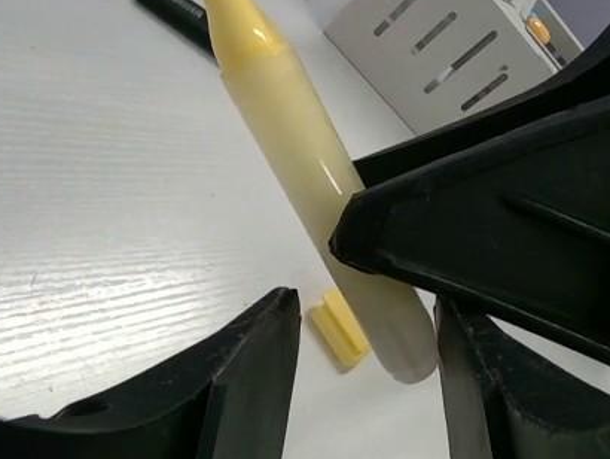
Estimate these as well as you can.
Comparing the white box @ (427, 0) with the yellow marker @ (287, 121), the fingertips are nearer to the yellow marker.
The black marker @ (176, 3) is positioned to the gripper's left.
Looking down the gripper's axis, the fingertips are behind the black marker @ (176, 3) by ten inches.
